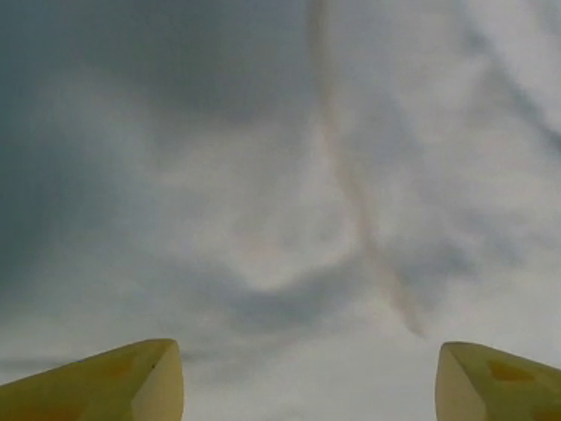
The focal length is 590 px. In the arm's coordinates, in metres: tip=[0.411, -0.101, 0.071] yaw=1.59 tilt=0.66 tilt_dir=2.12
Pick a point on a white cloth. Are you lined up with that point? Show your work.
White cloth: pixel (78, 161)
Spot straight below the gripper: (186, 277)
Gap right in the image ≈ -0.022 m
Gap up in the image ≈ 0.028 m
Image right, in the arm's axes = (cos(yaw), sin(yaw)) = (cos(1.59), sin(1.59)) = (-0.019, 1.000)
Image up, in the arm's axes = (-sin(yaw), cos(yaw)) = (-1.000, -0.019)
Move = gap right × image right + gap up × image up = -0.022 × (-0.019, 1.000) + 0.028 × (-1.000, -0.019) = (-0.028, -0.023) m
New position = tip + move = (0.411, -0.101) + (-0.028, -0.023) = (0.383, -0.124) m
Distance to move = √((-0.028)² + (-0.023)²) = 0.036 m
Lined up (within 0.02 m)? 0.036 ≥ 0.02, so no
